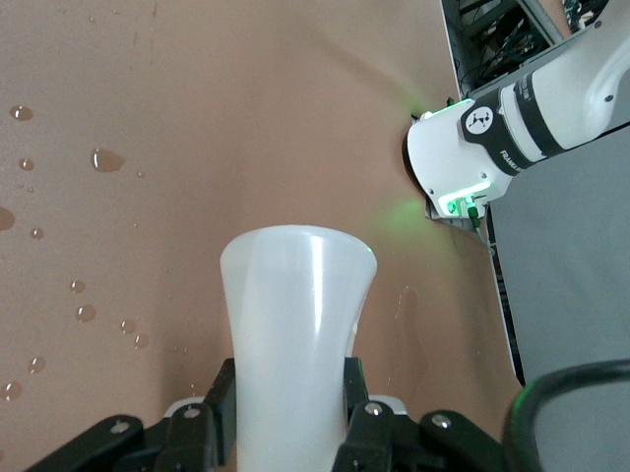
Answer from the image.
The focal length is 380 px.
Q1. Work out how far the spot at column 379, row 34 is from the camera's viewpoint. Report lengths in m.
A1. about 0.630 metres

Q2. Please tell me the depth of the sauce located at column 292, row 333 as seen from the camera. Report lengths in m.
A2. about 0.127 metres

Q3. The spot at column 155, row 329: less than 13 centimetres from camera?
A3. no

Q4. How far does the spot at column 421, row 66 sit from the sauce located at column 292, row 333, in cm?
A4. about 70.9 centimetres

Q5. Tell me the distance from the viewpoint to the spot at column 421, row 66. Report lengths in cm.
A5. about 70.8 centimetres

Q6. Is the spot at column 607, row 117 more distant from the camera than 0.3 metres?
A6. yes

